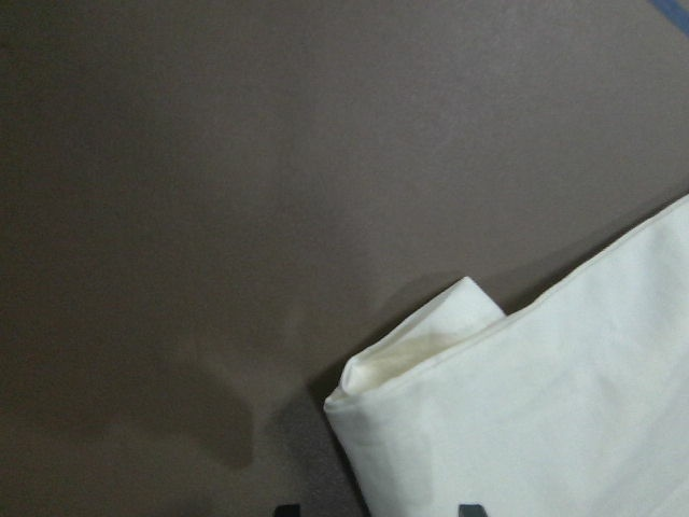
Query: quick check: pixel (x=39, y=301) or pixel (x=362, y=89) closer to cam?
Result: pixel (x=39, y=301)
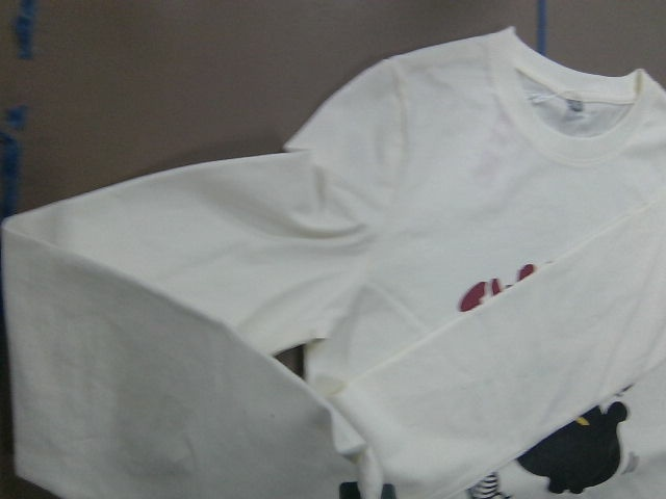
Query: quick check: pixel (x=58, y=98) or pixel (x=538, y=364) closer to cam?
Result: pixel (x=58, y=98)
